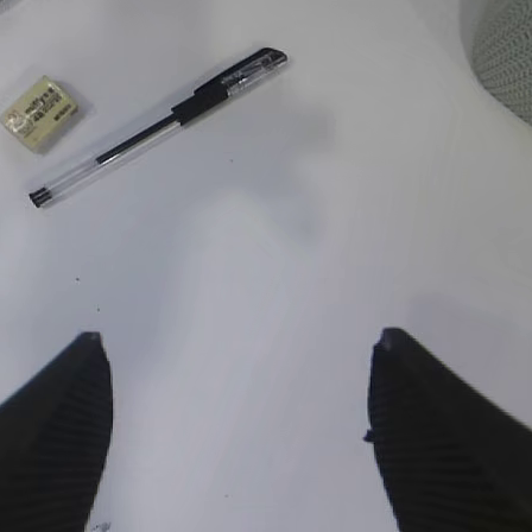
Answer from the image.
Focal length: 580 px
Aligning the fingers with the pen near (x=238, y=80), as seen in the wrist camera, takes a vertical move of 0.015 metres up.
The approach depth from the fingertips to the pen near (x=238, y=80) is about 0.214 metres.
